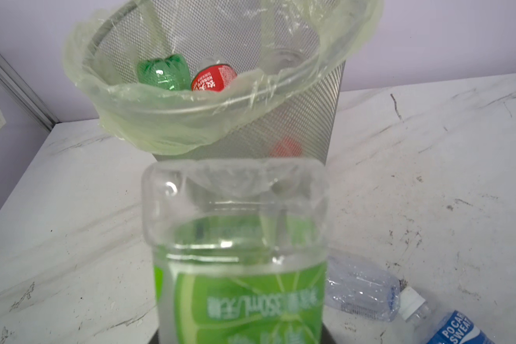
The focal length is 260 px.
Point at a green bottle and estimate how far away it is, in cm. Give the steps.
Position in the image: (166, 72)
Edge pixels: (137, 73), (189, 71)
Size in the image = √((189 - 137)² + (73 - 71)²) = 52 px
True size ≈ 6.3 cm
Depth = focal length · true size / size in the image = 260 · 6.3 / 52 = 31.5 cm
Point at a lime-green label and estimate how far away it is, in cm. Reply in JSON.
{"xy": [247, 320], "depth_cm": 5.6}
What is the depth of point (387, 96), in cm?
53.2
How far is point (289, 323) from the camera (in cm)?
5.7
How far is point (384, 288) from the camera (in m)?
0.299
